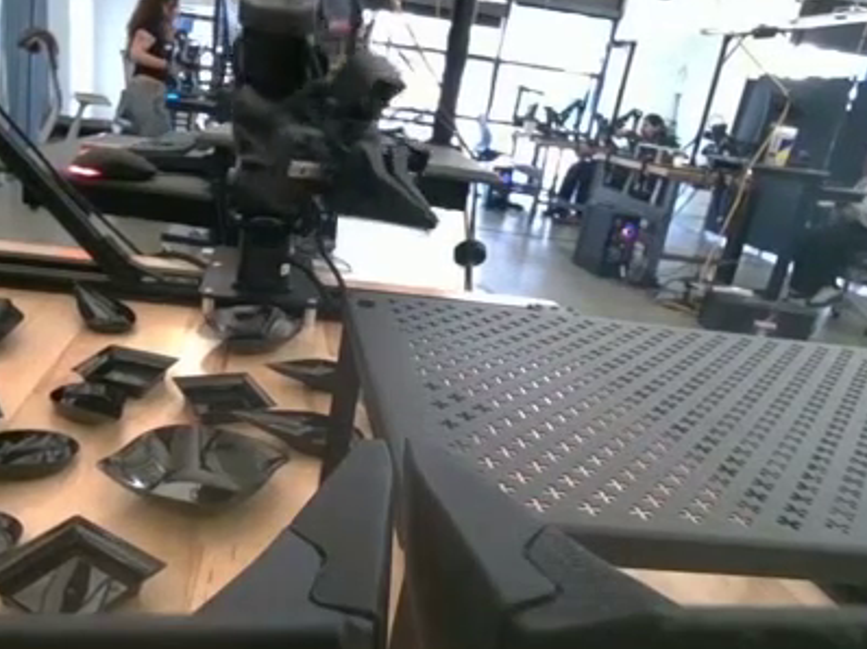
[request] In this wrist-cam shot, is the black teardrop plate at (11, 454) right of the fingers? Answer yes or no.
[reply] no
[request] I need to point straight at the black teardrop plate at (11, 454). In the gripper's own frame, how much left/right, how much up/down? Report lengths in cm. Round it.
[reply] 20 cm left, 15 cm down
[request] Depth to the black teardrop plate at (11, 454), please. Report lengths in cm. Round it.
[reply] about 42 cm
